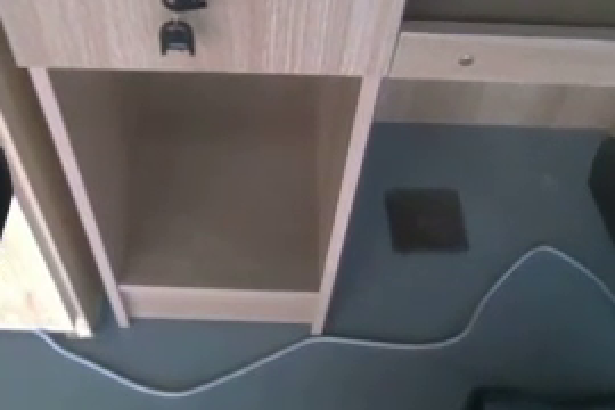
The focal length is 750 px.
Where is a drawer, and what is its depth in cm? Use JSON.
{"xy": [290, 19], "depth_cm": 54.0}
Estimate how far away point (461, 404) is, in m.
1.025
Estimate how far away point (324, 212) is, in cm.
92.4
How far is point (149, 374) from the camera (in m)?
1.054
